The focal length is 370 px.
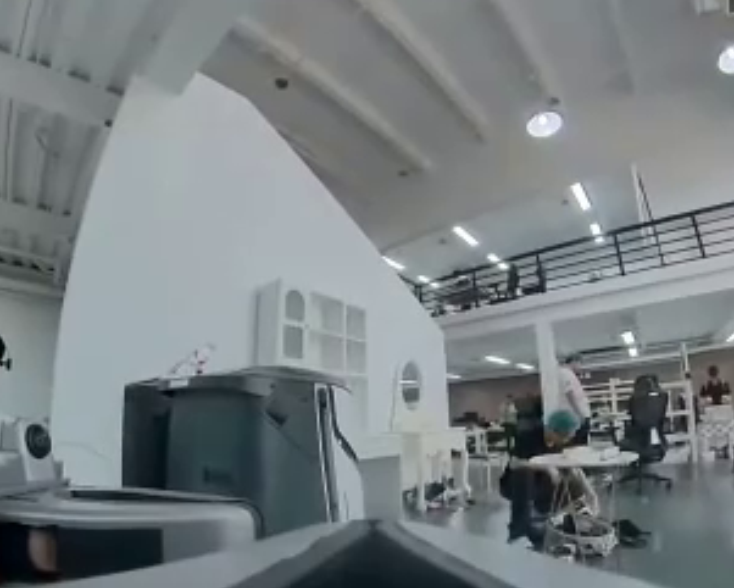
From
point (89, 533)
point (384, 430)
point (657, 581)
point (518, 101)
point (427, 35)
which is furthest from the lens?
point (518, 101)

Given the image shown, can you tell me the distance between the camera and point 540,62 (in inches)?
187.19

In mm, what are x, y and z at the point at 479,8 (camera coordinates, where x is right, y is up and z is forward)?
(1478, 3955, 4357)

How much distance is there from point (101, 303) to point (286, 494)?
93.9 centimetres

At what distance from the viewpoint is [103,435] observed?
104.6cm

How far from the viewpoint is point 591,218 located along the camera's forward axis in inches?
264.85

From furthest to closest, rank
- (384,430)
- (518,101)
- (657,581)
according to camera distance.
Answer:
(518,101) → (384,430) → (657,581)

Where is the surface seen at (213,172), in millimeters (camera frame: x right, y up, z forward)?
(-1102, 893, 2535)

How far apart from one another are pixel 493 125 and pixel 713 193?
3798mm

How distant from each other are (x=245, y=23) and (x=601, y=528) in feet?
21.89

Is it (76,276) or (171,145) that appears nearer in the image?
(76,276)

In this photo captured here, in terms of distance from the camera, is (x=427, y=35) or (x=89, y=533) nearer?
(x=89, y=533)

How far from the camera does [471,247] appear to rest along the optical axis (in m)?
7.88

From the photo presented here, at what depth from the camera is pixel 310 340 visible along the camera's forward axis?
268.7 cm

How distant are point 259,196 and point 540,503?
302.1cm

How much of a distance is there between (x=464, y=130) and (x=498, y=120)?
2.089 ft

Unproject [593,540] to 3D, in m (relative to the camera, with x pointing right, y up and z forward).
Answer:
(1.263, -1.337, 1.555)

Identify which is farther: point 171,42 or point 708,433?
point 708,433

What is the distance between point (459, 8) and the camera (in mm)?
4403

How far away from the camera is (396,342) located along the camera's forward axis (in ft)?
12.15

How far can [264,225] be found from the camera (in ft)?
9.31

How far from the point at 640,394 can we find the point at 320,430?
328.8 cm

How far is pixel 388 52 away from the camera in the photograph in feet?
16.95
